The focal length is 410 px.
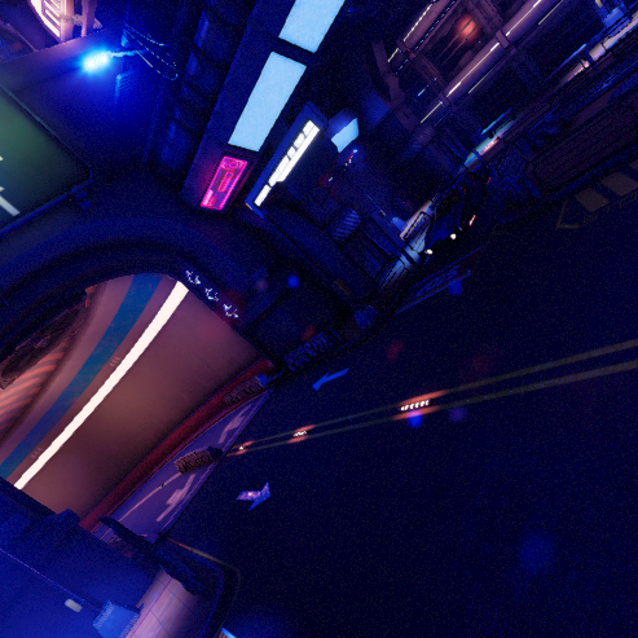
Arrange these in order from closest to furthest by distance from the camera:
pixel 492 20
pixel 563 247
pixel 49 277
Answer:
1. pixel 563 247
2. pixel 49 277
3. pixel 492 20

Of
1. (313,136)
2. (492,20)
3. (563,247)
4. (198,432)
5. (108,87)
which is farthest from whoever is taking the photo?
(198,432)

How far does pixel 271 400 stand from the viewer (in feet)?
75.7

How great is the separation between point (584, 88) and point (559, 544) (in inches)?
914

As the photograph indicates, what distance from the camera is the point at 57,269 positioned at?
2017 centimetres

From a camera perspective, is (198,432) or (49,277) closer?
(49,277)

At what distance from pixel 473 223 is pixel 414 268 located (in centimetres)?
318

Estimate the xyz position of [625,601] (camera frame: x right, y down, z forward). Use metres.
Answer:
(3.11, 2.86, 3.85)

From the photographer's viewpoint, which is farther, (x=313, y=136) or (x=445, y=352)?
(x=313, y=136)

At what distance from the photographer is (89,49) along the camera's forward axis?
70.7 feet

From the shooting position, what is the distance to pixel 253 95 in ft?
50.9

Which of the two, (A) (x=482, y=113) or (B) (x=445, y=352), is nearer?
(B) (x=445, y=352)

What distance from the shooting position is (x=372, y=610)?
6.34m

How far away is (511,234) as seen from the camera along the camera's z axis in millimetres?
13509

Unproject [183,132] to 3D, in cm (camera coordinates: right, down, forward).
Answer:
(-571, -789, 1855)

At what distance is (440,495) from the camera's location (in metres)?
7.06

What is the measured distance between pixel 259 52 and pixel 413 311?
10097mm

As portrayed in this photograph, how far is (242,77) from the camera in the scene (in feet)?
49.3

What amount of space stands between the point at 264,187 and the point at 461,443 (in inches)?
476

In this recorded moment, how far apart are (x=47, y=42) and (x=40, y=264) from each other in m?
13.9

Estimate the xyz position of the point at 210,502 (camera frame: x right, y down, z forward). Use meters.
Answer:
(-4.59, 7.89, 17.64)

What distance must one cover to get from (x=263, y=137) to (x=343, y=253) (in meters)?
6.92

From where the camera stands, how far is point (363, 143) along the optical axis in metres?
32.1
